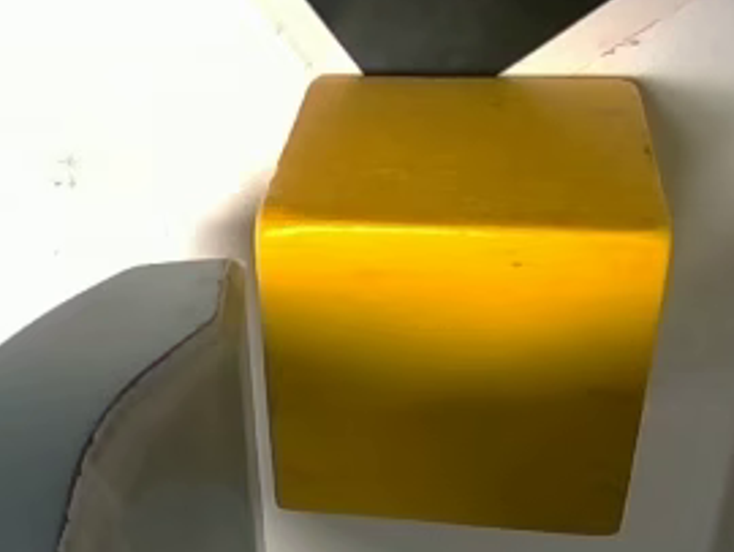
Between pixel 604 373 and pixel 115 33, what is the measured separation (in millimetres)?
78

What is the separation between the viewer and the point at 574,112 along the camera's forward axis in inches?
4.97

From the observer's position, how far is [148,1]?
138mm

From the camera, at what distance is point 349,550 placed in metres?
0.185

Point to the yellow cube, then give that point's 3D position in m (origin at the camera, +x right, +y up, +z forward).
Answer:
[463,303], at (0.009, -0.003, 0.107)

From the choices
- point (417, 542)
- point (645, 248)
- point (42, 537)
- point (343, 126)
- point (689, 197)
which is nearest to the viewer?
point (42, 537)

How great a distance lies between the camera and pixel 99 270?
0.161 metres

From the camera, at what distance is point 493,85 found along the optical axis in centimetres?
13.4

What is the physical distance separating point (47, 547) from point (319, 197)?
48 mm

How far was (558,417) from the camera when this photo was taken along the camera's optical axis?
0.365 ft

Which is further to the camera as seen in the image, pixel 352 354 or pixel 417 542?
pixel 417 542

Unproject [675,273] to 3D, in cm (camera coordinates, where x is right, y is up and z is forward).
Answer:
(4.1, 0.0, 15.0)

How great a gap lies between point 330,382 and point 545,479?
0.025 m

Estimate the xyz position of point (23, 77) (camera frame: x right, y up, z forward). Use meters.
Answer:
(-0.048, 0.028, 0.145)

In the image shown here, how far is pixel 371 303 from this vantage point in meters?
0.108

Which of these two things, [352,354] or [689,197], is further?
[689,197]

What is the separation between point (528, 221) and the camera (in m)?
0.104

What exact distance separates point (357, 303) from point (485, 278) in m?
0.013
